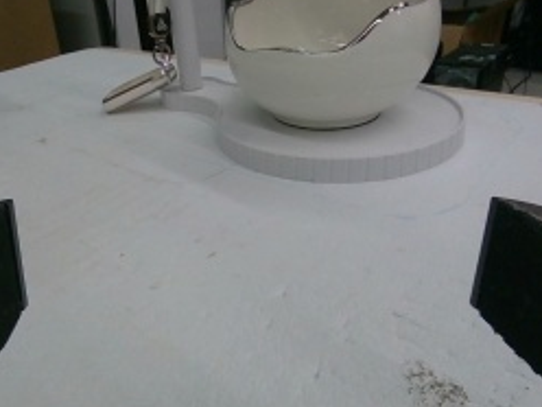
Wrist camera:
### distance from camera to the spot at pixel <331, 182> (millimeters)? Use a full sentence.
The estimated depth of the spot at pixel <331, 182> from the camera is 280 mm.

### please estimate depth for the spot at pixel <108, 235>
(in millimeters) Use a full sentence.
From the lens, the spot at pixel <108, 235> is about 238 mm away.

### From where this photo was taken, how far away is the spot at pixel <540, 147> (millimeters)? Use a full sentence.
The distance between the lens and the spot at pixel <540, 147> is 310 mm.

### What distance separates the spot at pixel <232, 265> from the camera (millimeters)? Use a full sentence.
In this image, the depth of the spot at pixel <232, 265> is roughly 214 mm.

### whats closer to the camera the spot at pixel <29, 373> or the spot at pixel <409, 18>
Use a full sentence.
Of the spot at pixel <29, 373> and the spot at pixel <409, 18>, the one in front from the camera's view is the spot at pixel <29, 373>.

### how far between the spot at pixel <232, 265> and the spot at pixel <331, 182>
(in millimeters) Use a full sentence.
The distance of the spot at pixel <232, 265> from the spot at pixel <331, 182> is about 92 mm.

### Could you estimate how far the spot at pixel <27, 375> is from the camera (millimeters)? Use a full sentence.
In this image, the depth of the spot at pixel <27, 375> is roughly 160 mm.

